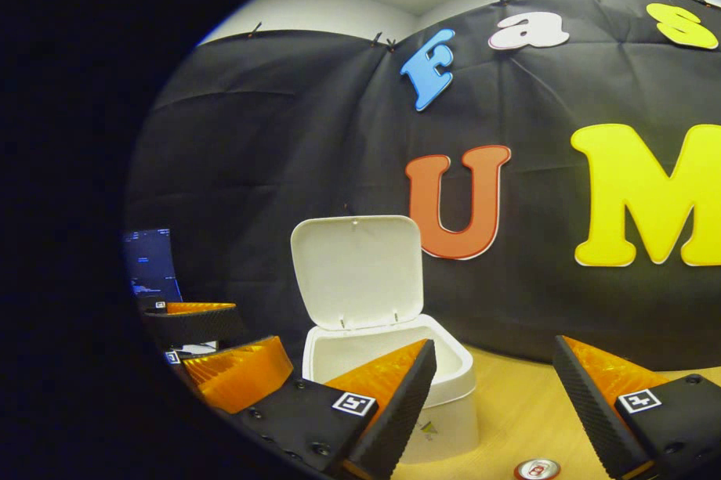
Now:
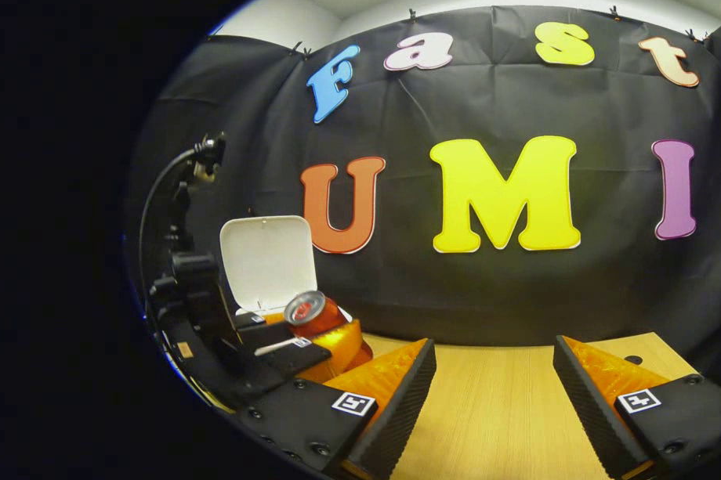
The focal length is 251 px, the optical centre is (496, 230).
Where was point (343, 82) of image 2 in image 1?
[444, 66]
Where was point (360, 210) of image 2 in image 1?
[481, 208]
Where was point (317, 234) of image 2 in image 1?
[427, 236]
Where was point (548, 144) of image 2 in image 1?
[712, 134]
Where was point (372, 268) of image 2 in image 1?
[495, 280]
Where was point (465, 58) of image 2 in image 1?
[584, 36]
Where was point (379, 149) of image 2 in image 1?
[502, 137]
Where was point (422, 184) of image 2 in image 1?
[558, 179]
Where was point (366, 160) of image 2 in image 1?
[486, 150]
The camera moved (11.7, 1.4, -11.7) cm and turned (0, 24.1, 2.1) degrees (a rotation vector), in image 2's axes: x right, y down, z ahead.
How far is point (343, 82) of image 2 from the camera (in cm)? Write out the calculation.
In image 1: (444, 66)
Lens distortion: too large to triangulate
Estimated depth ≈ 64.9 cm
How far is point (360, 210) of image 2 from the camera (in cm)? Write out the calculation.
In image 1: (481, 208)
Lens distortion: too large to triangulate
Estimated depth ≈ 65.1 cm
